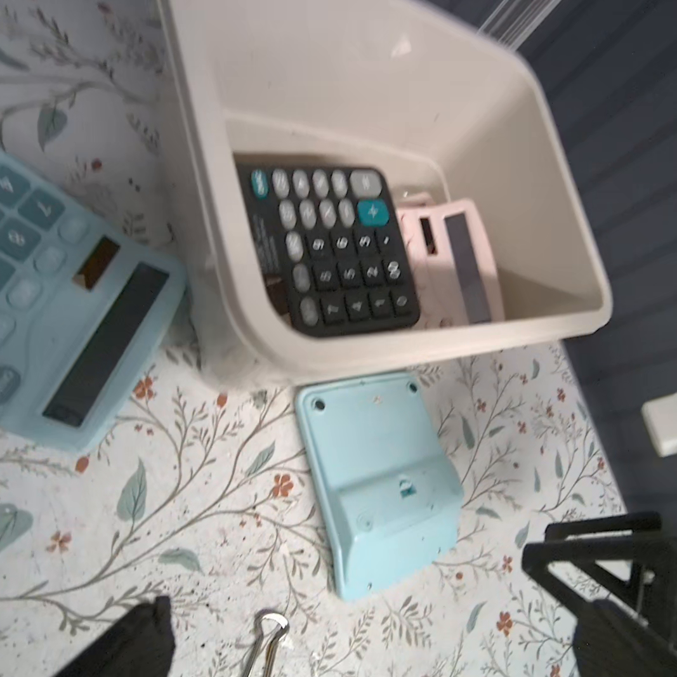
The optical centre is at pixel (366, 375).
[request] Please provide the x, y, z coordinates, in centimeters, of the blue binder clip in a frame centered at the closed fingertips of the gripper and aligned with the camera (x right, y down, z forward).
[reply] (-5.9, 9.3, 17.2)
